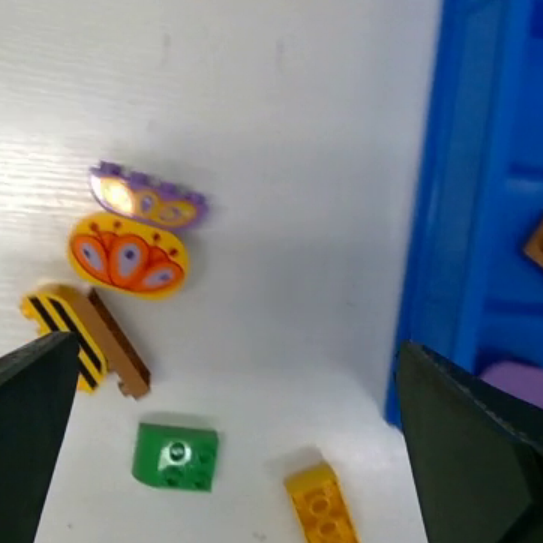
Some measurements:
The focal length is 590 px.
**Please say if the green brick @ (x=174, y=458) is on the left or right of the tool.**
left

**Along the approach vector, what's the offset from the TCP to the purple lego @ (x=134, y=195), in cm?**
14.4 centimeters

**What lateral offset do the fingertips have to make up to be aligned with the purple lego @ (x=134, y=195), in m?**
0.058 meters to the left

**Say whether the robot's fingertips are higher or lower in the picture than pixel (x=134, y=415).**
higher

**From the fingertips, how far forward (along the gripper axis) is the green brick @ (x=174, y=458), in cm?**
5.6 centimeters

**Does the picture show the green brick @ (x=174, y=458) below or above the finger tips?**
below

